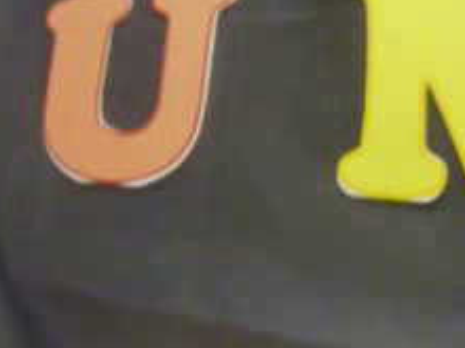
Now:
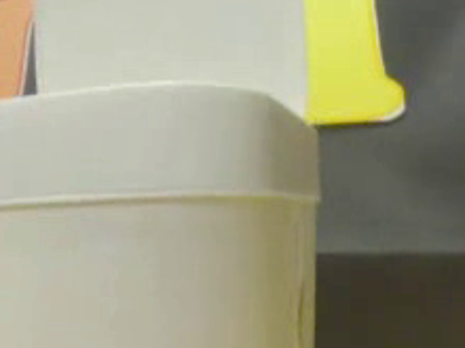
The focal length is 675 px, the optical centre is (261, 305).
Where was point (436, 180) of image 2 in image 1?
out of view
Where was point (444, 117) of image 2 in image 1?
out of view
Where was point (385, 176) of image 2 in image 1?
out of view
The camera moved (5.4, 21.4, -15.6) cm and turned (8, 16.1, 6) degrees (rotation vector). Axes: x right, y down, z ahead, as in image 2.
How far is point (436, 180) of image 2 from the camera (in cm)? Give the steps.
Match in image 1: out of view, so can't triangulate
Depth by eye ≈ 72.3 cm
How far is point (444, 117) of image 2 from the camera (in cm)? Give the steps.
Match in image 1: out of view, so can't triangulate
Depth by eye ≈ 71.3 cm
